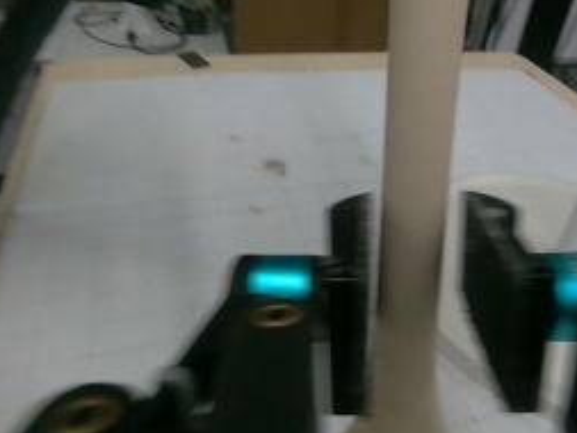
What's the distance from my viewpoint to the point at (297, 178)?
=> 37.6 centimetres
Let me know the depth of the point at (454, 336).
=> 24.5 centimetres
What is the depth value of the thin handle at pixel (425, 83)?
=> 8.7 centimetres
